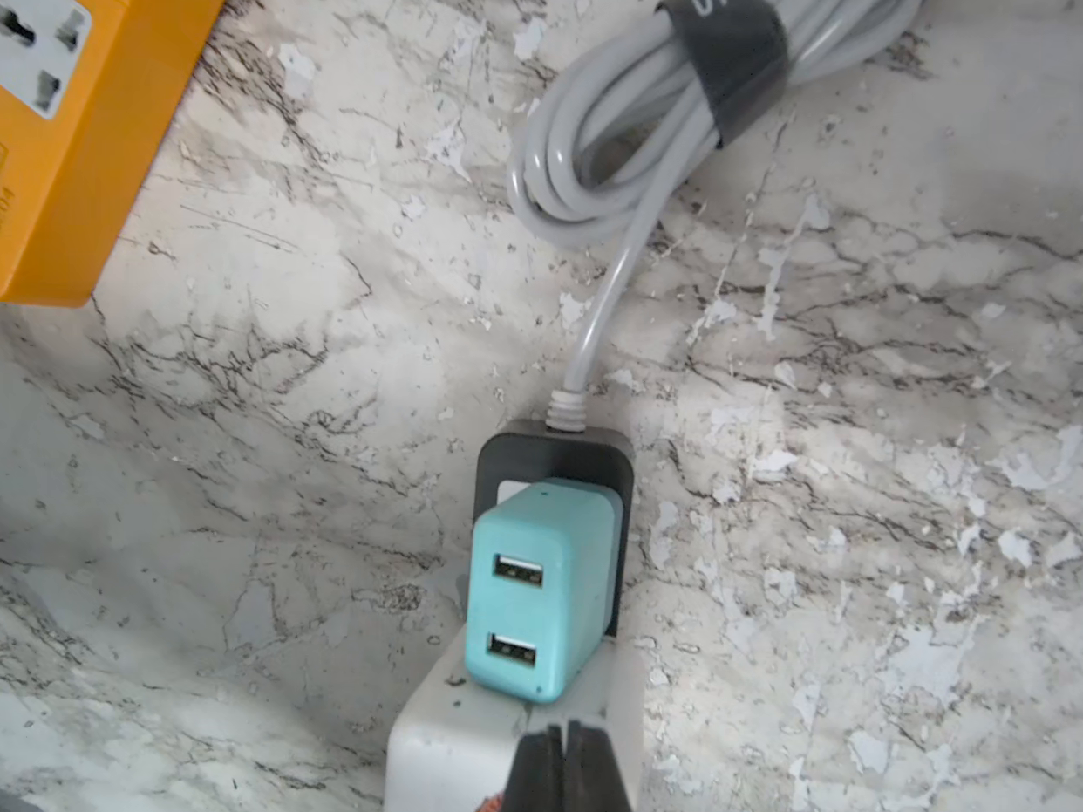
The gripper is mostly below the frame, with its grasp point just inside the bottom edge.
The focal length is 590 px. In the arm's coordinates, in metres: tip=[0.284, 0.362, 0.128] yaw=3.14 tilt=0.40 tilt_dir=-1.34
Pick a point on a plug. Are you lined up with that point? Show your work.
Plug: at (545, 541)
Going straight down, the gripper lands at: (567, 659)
Gap right in the picture ≈ -0.005 m
Gap up in the picture ≈ 0.026 m
Picture right, in the arm's axes = (cos(yaw), sin(yaw)) = (cos(3.14), sin(3.14)) = (-1.000, 0.002)
Picture up, in the arm's axes = (-sin(yaw), cos(yaw)) = (-0.002, -1.000)
Move = gap right × picture right + gap up × picture up = -0.005 × (-1.000, 0.002) + 0.026 × (-0.002, -1.000) = (0.005, -0.026) m
Target = tip + move = (0.284, 0.362) + (0.005, -0.026) = (0.289, 0.336) m
Distance to move = √(0.005² + (-0.026)²) = 0.026 m
Lined up (within 0.02 m)? 0.026 ≥ 0.02, so no
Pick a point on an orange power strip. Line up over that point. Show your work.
Orange power strip: at (91, 3)
Going straight down, the gripper lands at: (567, 659)
Gap right in the picture ≈ -0.148 m
Gap up in the picture ≈ 0.166 m
Picture right, in the arm's axes = (cos(yaw), sin(yaw)) = (cos(3.14), sin(3.14)) = (-1.000, 0.002)
Picture up, in the arm's axes = (-sin(yaw), cos(yaw)) = (-0.002, -1.000)
Move = gap right × picture right + gap up × picture up = -0.148 × (-1.000, 0.002) + 0.166 × (-0.002, -1.000) = (0.148, -0.166) m
Target = tip + move = (0.284, 0.362) + (0.148, -0.166) = (0.432, 0.196) m
Distance to move = √(0.148² + (-0.166)²) = 0.222 m
Lined up before moving (within 0.02 m)? 0.222 ≥ 0.02, so no
